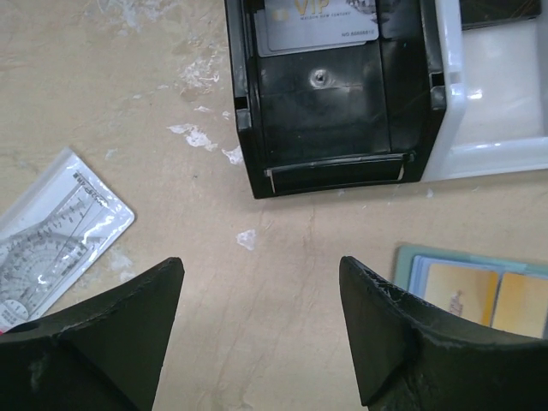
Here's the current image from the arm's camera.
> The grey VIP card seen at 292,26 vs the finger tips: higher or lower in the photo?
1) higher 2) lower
1)
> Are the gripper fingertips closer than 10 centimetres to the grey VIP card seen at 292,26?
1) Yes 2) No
2)
